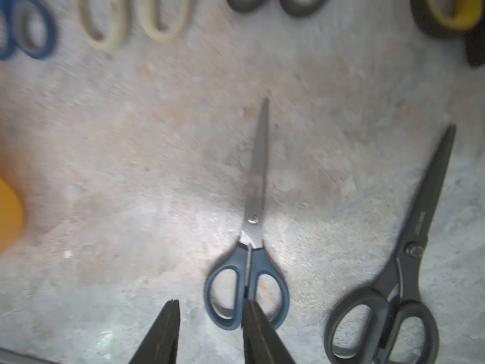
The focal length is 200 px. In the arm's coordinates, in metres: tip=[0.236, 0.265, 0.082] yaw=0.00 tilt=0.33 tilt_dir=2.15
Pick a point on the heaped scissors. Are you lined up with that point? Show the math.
Heaped scissors: at (248, 271)
Spot straight below the gripper: (230, 239)
Gap right in the image ~ 0.015 m
Gap up in the image ~ -0.020 m
Image right, in the arm's axes = (cos(yaw), sin(yaw)) = (cos(0.00), sin(0.00)) = (1.000, 0.000)
Image up, in the arm's axes = (-sin(yaw), cos(yaw)) = (0.000, 1.000)
Move = gap right * image right + gap up * image up = 0.015 * (1.000, 0.000) + (-0.020) * (0.000, 1.000) = (0.015, -0.020) m
Target = tip + move = (0.236, 0.265) + (0.015, -0.020) = (0.251, 0.245) m
Length of the move = sqrt(0.015**2 + (-0.020)**2) = 0.025 m
Lined up (within 0.02 m)? 0.025 >= 0.02, so no
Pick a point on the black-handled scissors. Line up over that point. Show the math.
Black-handled scissors: at (400, 273)
Spot straight below the gripper: (230, 239)
Gap right in the image ~ 0.118 m
Gap up in the image ~ -0.011 m
Image right, in the arm's axes = (cos(yaw), sin(yaw)) = (cos(0.00), sin(0.00)) = (1.000, 0.000)
Image up, in the arm's axes = (-sin(yaw), cos(yaw)) = (0.000, 1.000)
Move = gap right * image right + gap up * image up = 0.118 * (1.000, 0.000) + (-0.011) * (0.000, 1.000) = (0.118, -0.011) m
Target = tip + move = (0.236, 0.265) + (0.118, -0.011) = (0.354, 0.254) m
Length of the move = sqrt(0.118**2 + (-0.011)**2) = 0.119 m
Lined up before moving (within 0.02 m)? 0.119 >= 0.02, so no
